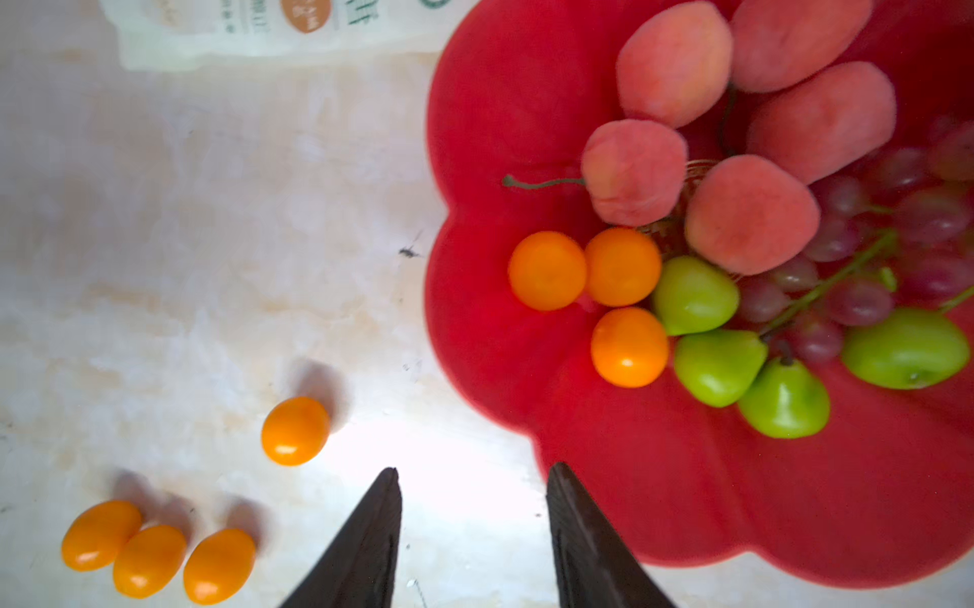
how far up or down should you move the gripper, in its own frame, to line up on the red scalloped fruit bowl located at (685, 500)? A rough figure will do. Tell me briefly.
Move the gripper 0.05 m down.
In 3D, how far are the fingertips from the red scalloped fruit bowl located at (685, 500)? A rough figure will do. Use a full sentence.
The red scalloped fruit bowl located at (685, 500) lies roughly 0.10 m from the fingertips.
